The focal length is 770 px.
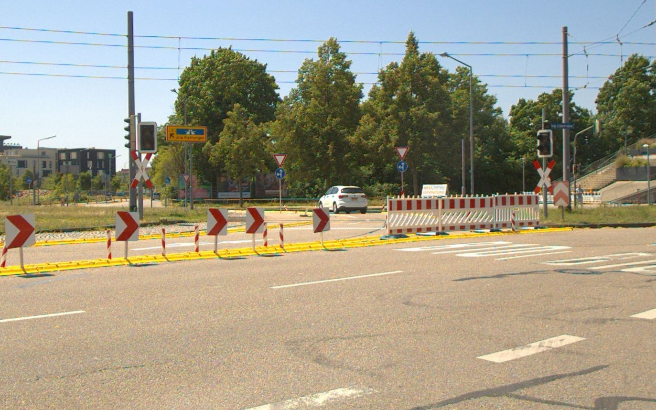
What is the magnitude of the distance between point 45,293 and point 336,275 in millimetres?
4474

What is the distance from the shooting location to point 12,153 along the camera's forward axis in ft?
162

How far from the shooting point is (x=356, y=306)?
30.5 ft

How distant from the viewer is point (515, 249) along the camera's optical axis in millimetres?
17296

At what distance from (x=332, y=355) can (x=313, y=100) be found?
180ft

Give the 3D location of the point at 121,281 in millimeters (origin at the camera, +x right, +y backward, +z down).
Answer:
(-3054, -11299, 1074)

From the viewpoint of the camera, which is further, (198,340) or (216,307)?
(216,307)

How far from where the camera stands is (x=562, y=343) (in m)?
7.44

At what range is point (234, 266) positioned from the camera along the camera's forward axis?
44.2 ft

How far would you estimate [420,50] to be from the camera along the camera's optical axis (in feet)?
193

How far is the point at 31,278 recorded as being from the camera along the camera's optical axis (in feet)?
38.8

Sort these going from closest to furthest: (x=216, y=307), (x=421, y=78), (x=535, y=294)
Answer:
(x=216, y=307) < (x=535, y=294) < (x=421, y=78)

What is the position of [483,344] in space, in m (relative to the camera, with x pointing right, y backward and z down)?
(1.45, -7.33, 1.24)

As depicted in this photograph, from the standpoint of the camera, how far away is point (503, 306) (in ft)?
30.6

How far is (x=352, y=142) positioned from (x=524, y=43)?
28870 millimetres

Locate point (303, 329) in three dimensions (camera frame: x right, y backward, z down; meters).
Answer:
(-0.25, -7.89, 1.21)

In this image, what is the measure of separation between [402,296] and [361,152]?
163ft

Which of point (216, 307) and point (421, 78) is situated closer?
point (216, 307)

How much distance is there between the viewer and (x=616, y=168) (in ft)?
252

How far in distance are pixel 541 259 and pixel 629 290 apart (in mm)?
4300

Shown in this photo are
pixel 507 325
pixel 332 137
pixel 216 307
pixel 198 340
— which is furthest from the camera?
pixel 332 137

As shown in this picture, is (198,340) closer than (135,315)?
Yes

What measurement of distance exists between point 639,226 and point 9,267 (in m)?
19.3
